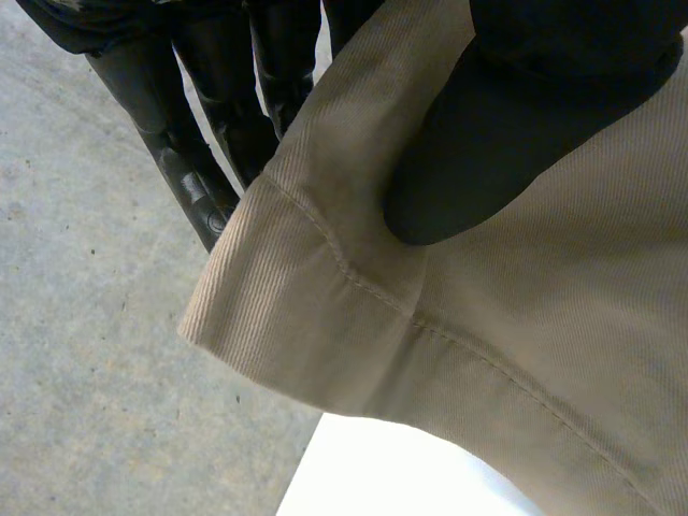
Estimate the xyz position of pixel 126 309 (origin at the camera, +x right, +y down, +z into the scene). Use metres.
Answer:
(-0.241, 0.052, 0.463)

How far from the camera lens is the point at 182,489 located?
17.95 inches

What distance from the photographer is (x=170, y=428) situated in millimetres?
461

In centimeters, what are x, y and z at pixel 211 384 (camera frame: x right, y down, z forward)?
(-15.2, 14.0, 47.9)

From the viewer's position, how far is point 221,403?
1.574 ft

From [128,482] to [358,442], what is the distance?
25.0cm

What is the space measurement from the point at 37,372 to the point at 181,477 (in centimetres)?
18.6

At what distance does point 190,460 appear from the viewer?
46.2 centimetres

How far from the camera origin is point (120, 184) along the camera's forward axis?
47.8 cm

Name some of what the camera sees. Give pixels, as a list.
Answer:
- shorts (324, 312)

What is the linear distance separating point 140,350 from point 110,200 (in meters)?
0.172

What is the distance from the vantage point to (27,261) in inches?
17.34

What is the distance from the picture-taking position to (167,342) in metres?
0.471

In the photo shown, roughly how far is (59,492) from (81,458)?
0.116ft

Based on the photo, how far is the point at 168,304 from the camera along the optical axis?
1.564ft
